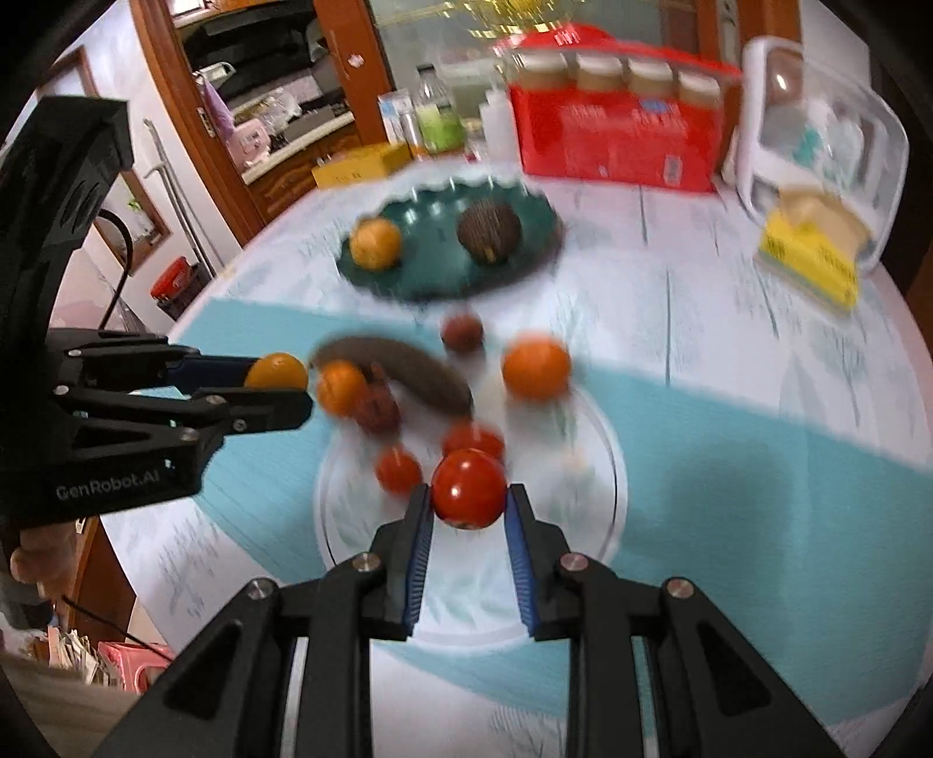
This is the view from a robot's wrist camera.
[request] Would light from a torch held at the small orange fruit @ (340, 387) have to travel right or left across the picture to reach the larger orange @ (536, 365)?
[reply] Right.
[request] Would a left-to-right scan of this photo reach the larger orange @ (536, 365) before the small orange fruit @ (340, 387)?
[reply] No.
